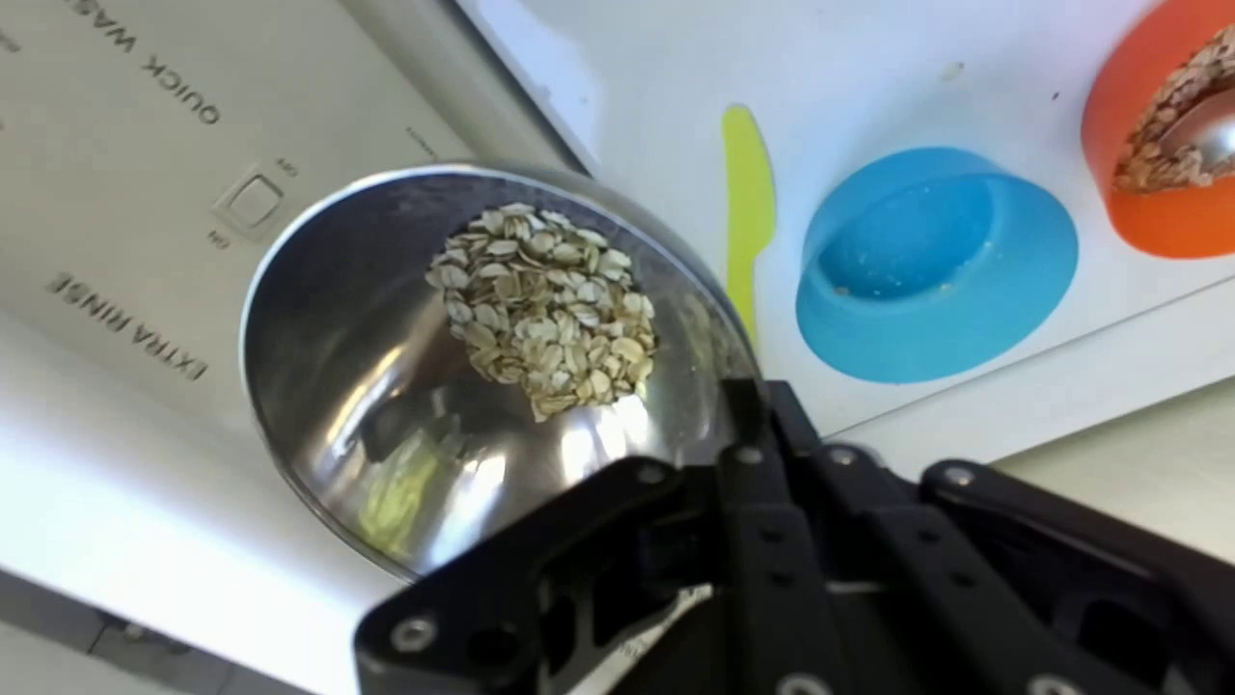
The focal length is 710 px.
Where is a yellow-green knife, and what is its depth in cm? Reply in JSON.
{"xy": [747, 212], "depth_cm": 34.1}
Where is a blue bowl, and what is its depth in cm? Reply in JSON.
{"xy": [925, 338], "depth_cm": 36.3}
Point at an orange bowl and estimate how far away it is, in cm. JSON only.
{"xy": [1167, 228], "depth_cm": 31.2}
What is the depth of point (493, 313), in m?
0.208
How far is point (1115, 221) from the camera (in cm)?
29.3
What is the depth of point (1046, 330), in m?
0.402
